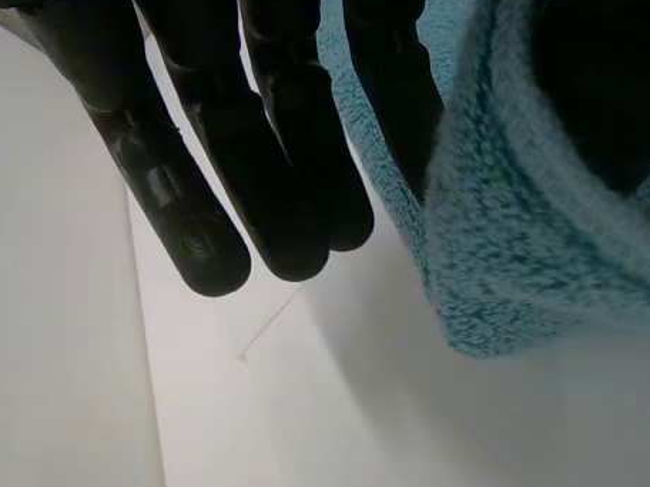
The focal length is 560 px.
[request] In this picture, how far from the camera is the surface at 39,130?
[reply] roughly 20 inches
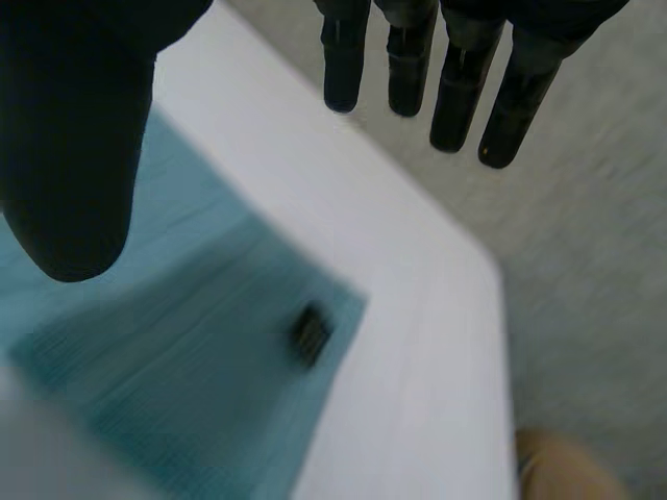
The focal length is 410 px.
[request] In this picture, how far from the camera is the surface at 560,152?
[reply] roughly 23 inches
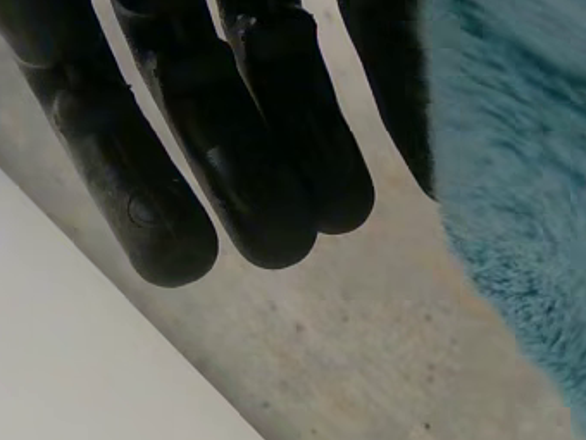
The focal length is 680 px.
[request] In this picture, how far from the camera is the surface at 23,228?
[reply] roughly 29 inches
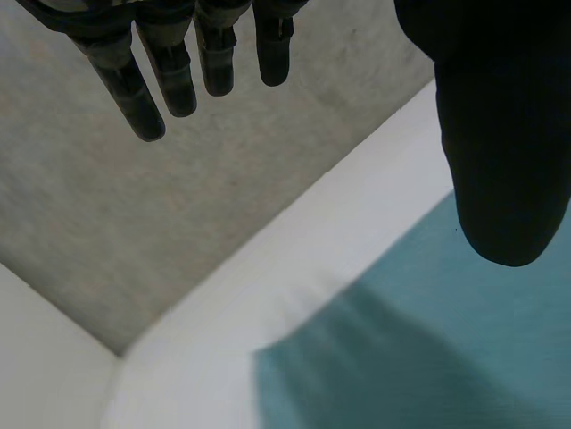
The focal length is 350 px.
[request] In this picture, how far from the camera is the surface at 166,319?
[reply] roughly 24 inches
